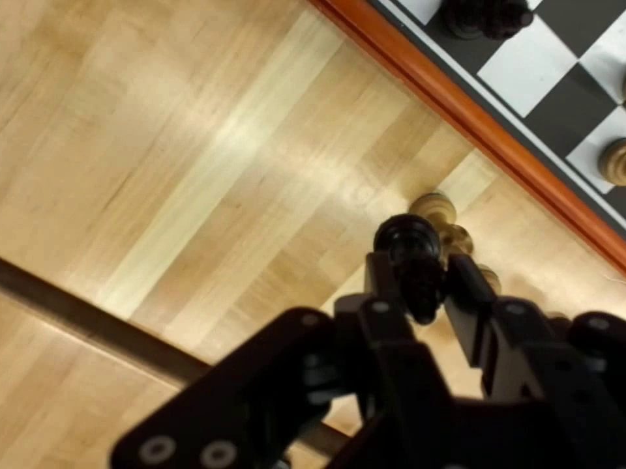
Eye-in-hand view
the depth at the point at x=158, y=133?

Roughly 28.4 cm.

Give the depth of the point at x=466, y=238 relative to the camera.

Roughly 26.4 cm.

For this image, is the red-rimmed checkered chess board at pixel x=505, y=149 less than 40 cm away from the camera?

Yes.

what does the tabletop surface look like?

light wood strips with visible grain

Tell me the distance from the viewpoint to the point at x=152, y=267.

Roughly 32.6 cm.

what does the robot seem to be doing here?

it seems to be moving a dark chess piece either onto or off the board.

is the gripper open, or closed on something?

closed on a dark piece

